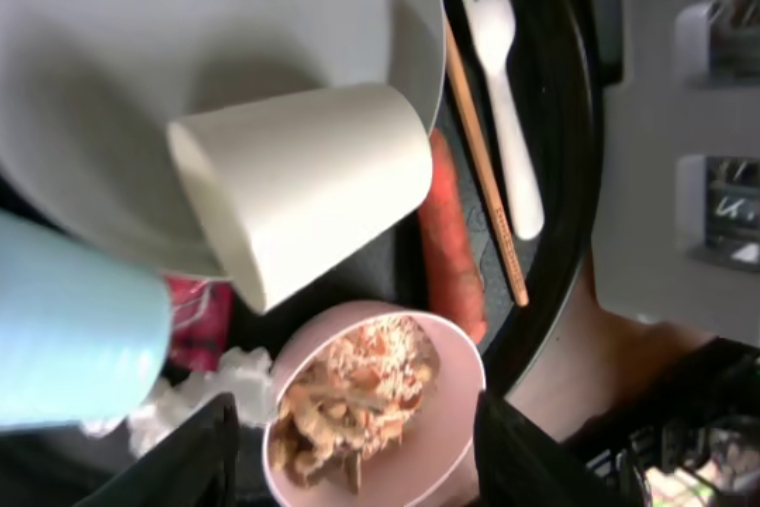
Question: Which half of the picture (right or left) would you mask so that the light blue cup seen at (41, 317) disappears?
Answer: Left.

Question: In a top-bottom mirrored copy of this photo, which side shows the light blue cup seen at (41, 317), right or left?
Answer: Left.

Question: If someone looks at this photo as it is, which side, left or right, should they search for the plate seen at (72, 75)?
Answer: Left.

